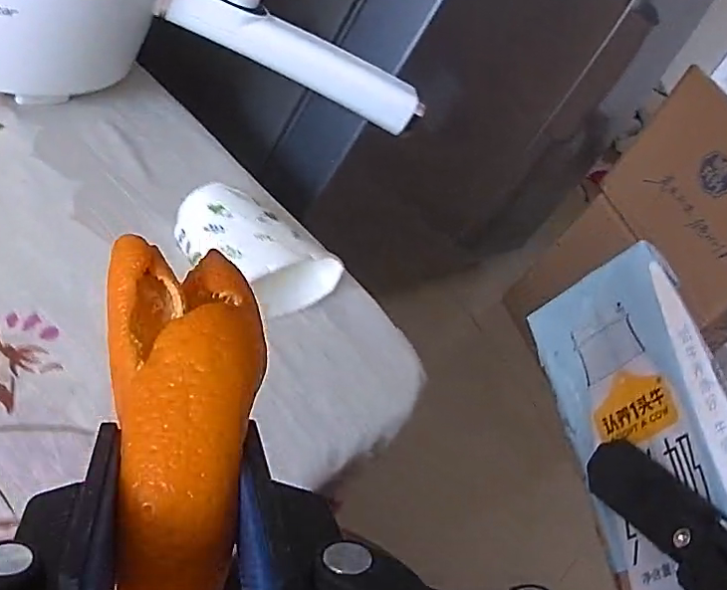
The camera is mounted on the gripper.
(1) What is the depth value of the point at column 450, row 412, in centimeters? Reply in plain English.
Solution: The distance from the camera to the point at column 450, row 412 is 90.4 cm.
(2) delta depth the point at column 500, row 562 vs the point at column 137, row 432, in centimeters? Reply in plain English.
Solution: With the point at column 137, row 432 set to zero depth, the point at column 500, row 562 sits at 67.8 cm.
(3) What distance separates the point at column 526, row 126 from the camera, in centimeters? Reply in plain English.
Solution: From the lens, the point at column 526, row 126 is about 77.8 cm away.
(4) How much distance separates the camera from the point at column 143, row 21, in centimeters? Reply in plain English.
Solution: In camera coordinates, the point at column 143, row 21 has a depth of 38.5 cm.
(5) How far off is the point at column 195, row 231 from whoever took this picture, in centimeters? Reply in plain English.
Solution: The camera is separated from the point at column 195, row 231 by 33.9 cm.
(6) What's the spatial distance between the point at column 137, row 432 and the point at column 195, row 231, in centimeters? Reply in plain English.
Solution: Measured in 3D, the distance from the point at column 137, row 432 to the point at column 195, row 231 is 25.7 cm.
